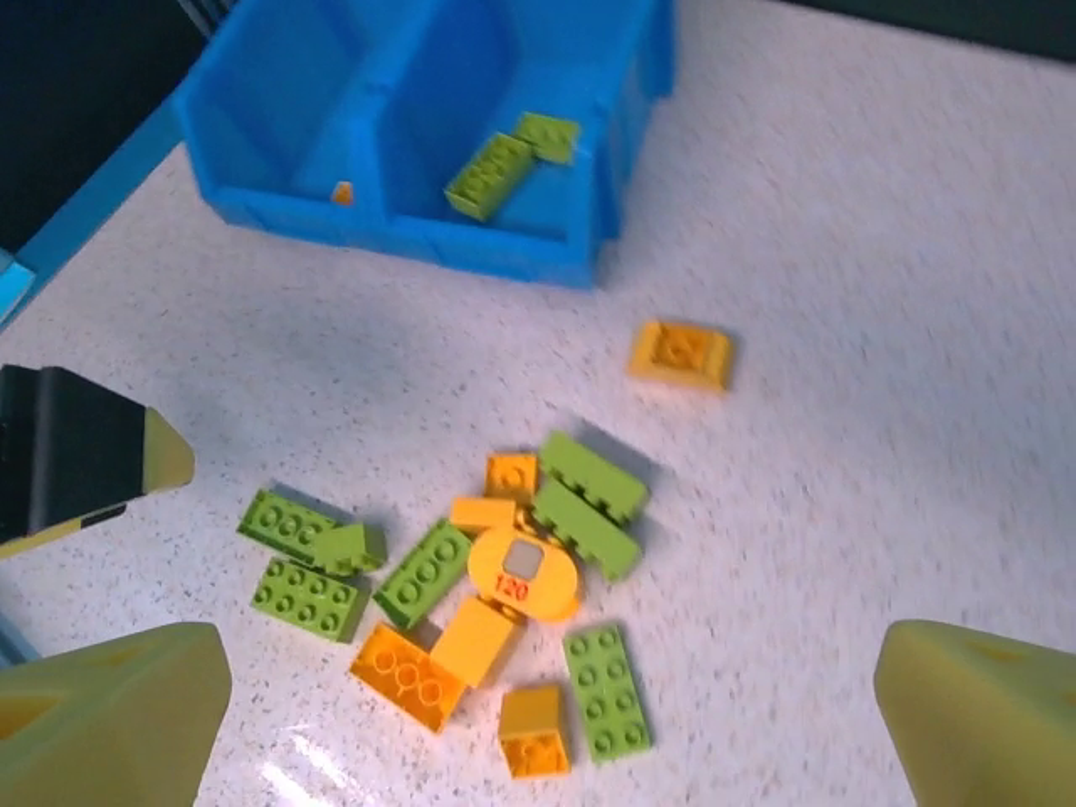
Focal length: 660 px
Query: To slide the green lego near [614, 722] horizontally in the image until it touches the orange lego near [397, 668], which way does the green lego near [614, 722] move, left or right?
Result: Left.
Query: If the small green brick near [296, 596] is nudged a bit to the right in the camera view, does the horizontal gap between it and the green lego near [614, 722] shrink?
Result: Yes.
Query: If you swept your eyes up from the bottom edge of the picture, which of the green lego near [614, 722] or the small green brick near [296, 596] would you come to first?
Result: The green lego.
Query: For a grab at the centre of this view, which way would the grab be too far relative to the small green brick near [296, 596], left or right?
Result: Right.
